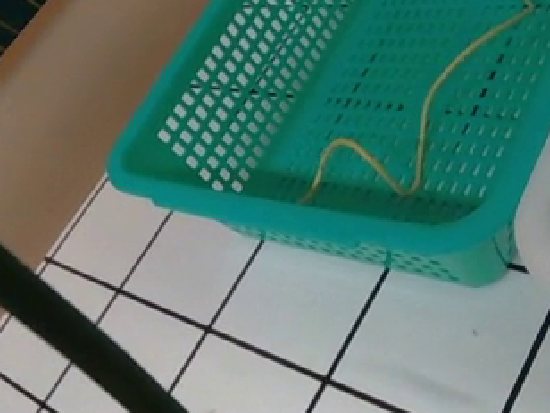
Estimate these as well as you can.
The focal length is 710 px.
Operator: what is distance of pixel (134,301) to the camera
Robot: 516 mm
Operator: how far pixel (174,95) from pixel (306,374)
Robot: 201 mm
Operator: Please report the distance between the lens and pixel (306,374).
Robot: 412 mm
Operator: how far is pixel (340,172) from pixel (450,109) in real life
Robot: 84 mm
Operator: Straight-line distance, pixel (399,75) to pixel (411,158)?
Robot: 81 mm
